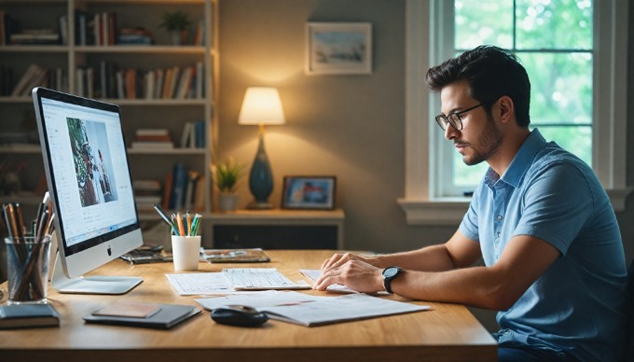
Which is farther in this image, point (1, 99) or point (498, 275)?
point (1, 99)

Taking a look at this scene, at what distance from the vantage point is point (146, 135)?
12.9ft

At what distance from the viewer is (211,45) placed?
12.4 ft

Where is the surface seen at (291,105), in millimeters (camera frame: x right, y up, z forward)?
(-135, 395, 4055)

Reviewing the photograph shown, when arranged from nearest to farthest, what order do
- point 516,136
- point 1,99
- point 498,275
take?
point 498,275 < point 516,136 < point 1,99

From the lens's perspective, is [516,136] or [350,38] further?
[350,38]

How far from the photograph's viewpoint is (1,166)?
3.95 meters

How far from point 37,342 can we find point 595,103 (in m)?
3.46

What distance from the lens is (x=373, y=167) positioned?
4.09 metres

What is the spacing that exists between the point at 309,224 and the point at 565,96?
1.57m

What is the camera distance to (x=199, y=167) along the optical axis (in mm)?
4105

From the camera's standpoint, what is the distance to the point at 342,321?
139 centimetres

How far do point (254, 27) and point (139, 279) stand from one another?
7.98ft

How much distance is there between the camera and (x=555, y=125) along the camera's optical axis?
161 inches

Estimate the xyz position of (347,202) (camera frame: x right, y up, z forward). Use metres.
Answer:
(0.16, -0.12, 4.11)

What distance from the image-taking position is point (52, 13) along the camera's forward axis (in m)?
4.07

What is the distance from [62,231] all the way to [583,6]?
338 cm

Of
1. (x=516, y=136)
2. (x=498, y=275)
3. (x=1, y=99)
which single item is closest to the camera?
(x=498, y=275)

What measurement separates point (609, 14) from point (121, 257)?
295 cm

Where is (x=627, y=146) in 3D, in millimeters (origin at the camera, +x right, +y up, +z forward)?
(1624, 183, 4020)

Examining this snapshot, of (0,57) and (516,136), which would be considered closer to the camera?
(516,136)

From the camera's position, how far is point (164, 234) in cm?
359

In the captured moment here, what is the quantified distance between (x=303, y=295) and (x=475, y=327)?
431 mm
